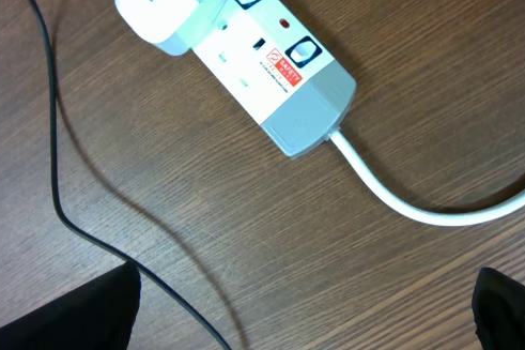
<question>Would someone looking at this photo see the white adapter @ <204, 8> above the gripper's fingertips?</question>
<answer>yes</answer>
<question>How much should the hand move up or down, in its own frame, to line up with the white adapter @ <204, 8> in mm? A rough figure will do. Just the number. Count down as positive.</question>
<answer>-66</answer>
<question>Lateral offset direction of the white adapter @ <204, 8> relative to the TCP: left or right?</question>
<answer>left</answer>
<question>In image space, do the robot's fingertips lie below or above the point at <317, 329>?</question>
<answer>above</answer>
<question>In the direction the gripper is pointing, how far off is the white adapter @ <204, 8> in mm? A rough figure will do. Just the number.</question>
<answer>153</answer>
